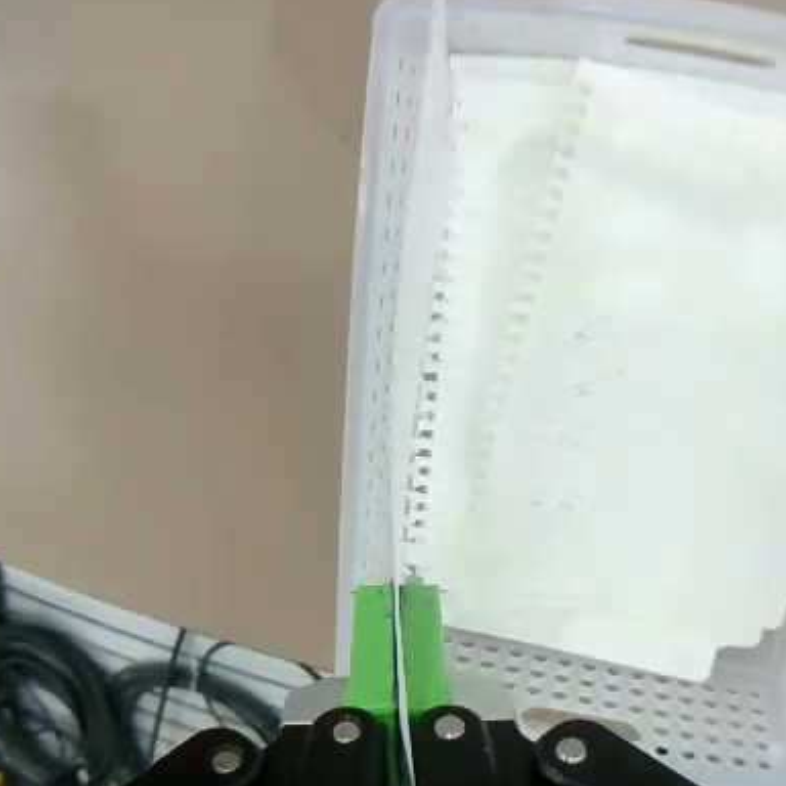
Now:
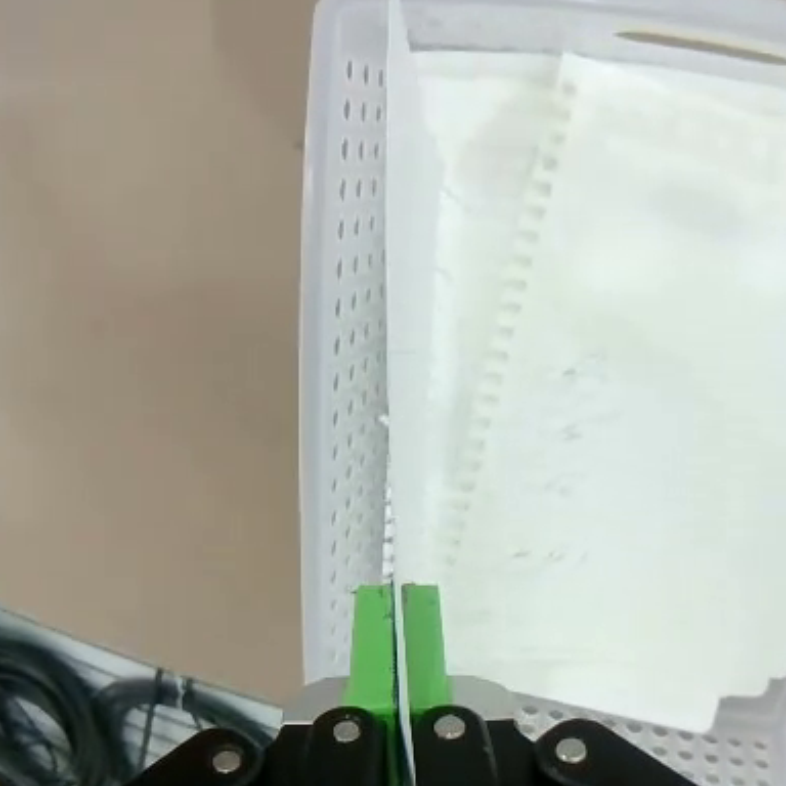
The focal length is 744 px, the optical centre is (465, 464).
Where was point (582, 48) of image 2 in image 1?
[596, 53]
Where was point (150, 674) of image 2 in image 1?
[165, 657]
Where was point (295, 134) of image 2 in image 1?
[343, 126]
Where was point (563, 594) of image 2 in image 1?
[574, 544]
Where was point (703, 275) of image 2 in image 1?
[698, 253]
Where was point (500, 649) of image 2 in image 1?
[515, 598]
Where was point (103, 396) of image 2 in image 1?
[151, 362]
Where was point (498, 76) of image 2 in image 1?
[524, 78]
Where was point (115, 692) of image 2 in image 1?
[129, 676]
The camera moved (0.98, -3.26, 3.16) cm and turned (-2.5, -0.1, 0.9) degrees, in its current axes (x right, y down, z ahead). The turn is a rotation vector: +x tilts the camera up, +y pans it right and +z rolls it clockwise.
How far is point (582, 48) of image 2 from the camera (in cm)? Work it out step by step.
Match in image 1: (596, 53)
Lens distortion: too large to triangulate
Estimated depth: about 20.1 cm
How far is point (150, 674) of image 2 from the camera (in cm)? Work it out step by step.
Match in image 1: (165, 657)
Lens distortion: too large to triangulate
Estimated depth: about 58.7 cm
